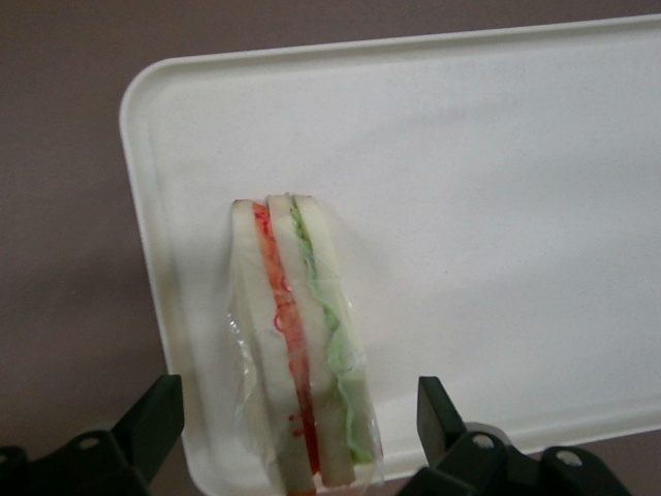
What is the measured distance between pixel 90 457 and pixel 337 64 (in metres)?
0.212

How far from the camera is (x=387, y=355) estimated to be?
0.837 ft

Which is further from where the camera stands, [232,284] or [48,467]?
[232,284]

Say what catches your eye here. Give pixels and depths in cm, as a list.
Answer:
- sandwich [301, 346]: 17.3 cm
- tray [496, 186]: 24.6 cm

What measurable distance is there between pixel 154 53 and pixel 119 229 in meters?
0.100

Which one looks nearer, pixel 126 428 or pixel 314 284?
pixel 126 428

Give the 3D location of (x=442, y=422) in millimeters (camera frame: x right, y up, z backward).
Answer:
(32, -49, -115)

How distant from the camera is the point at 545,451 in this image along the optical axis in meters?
0.100

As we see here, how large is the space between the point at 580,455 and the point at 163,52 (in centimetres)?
25.2

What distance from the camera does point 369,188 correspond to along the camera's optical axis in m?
0.238

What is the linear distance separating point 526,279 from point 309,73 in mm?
185

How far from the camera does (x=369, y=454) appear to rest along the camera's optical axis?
0.156m

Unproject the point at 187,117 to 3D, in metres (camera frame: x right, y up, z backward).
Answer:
(-0.081, 0.076, -0.221)

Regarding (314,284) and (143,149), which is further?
(143,149)

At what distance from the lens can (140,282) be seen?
9.25 inches

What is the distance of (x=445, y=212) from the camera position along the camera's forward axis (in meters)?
0.245

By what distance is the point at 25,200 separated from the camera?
0.728 ft

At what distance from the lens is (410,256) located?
0.247 m
